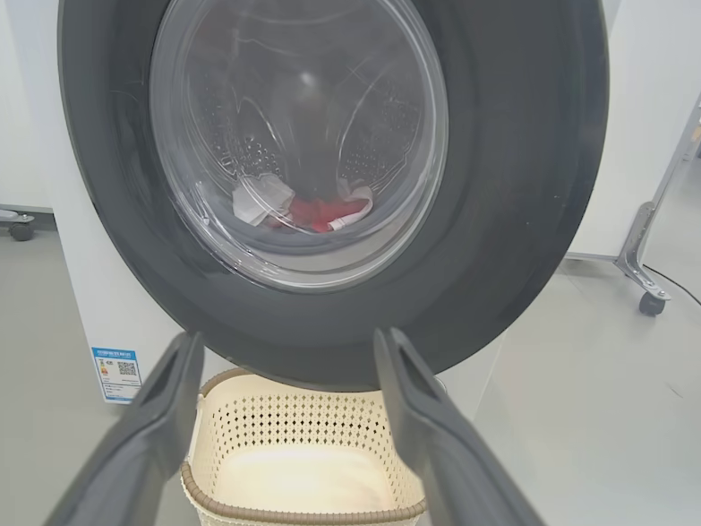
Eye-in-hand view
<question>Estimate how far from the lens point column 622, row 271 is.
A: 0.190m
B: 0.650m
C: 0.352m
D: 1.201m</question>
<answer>D</answer>
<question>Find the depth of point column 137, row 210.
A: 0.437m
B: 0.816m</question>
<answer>A</answer>
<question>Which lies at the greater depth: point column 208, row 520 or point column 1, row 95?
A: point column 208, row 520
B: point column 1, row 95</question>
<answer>B</answer>
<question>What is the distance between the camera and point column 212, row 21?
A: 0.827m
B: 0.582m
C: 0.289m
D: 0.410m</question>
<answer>D</answer>
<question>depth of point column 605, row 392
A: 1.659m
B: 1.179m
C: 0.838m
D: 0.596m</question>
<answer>C</answer>
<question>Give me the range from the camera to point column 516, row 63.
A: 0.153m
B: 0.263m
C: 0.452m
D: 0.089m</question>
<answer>B</answer>
